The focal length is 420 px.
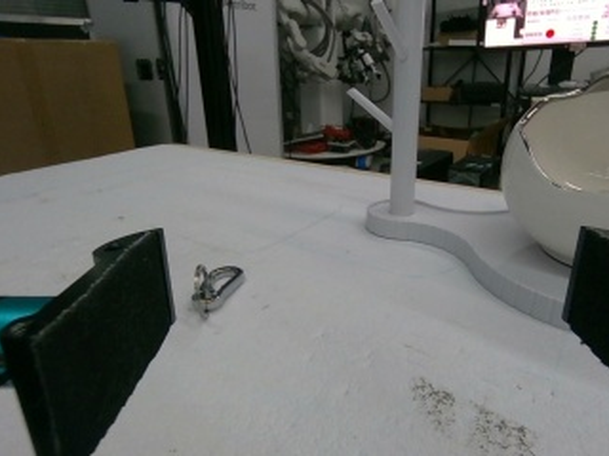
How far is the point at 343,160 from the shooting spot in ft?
9.831

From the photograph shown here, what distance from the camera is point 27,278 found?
0.958ft

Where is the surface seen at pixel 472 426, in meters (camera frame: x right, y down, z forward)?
(0.064, 0.076, 0.154)

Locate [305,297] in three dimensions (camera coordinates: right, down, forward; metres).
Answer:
(0.001, 0.042, 0.250)

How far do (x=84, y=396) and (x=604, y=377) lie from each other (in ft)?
0.660

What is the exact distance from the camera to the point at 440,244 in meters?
0.299

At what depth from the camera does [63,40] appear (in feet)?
5.611

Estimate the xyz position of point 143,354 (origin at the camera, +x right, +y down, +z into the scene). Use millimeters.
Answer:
(-31, 24, 81)

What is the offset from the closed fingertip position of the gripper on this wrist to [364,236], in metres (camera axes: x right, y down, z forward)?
(0.034, 0.000, 0.216)

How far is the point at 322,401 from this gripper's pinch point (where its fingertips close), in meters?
0.090

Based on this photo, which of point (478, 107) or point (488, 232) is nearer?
point (488, 232)

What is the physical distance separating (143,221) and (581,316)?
36.3 centimetres

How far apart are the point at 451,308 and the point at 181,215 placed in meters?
0.263

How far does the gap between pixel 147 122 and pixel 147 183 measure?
1.756m

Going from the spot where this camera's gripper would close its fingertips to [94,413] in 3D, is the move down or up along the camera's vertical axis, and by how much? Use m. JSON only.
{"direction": "down", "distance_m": 0.022}

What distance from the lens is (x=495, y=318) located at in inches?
8.56

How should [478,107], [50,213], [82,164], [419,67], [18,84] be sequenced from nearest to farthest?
1. [419,67]
2. [50,213]
3. [82,164]
4. [18,84]
5. [478,107]

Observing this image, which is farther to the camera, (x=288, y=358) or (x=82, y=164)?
(x=82, y=164)

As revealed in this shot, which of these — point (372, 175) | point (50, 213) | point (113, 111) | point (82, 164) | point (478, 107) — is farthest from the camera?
point (478, 107)

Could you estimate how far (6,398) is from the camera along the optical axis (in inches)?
7.37

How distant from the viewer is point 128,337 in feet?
0.249

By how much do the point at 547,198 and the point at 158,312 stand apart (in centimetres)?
21.1

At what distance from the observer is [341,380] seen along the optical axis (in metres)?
0.184

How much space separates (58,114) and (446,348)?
6.502 ft

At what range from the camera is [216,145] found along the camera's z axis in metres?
1.510

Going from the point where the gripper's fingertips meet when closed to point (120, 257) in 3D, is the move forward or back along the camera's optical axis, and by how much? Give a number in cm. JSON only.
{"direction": "back", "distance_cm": 3.6}
